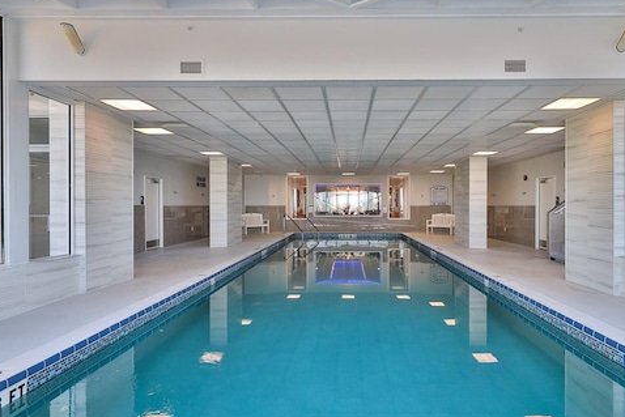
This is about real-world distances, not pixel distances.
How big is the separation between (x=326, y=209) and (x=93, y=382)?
16135 mm

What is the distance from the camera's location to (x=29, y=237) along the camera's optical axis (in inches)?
192

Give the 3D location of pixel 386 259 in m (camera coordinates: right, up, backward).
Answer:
(1.76, -1.21, -10.66)

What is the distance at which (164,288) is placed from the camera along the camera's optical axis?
5.93m

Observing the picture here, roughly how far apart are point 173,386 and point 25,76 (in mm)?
3538

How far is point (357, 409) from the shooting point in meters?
2.90

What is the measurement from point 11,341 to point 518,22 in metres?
5.33

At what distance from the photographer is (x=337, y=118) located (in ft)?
21.8

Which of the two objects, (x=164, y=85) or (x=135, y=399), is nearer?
(x=135, y=399)

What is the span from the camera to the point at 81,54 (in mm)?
4745

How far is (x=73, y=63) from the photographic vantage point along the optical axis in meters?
4.77

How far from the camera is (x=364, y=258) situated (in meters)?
11.0

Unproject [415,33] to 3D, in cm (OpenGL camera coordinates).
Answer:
(104, 176, -456)

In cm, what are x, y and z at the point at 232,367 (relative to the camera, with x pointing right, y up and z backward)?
(-65, -130, -371)

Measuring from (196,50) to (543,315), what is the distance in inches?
181

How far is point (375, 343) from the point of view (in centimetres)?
429

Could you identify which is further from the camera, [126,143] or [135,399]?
[126,143]

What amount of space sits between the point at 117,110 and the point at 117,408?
4341 millimetres

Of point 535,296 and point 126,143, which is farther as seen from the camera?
point 126,143

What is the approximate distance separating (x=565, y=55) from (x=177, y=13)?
12.6 ft

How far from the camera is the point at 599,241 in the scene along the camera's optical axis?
18.4 ft

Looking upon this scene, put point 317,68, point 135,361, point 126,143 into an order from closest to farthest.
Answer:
point 135,361 < point 317,68 < point 126,143

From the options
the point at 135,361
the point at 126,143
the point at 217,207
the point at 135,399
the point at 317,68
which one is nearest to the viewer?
the point at 135,399
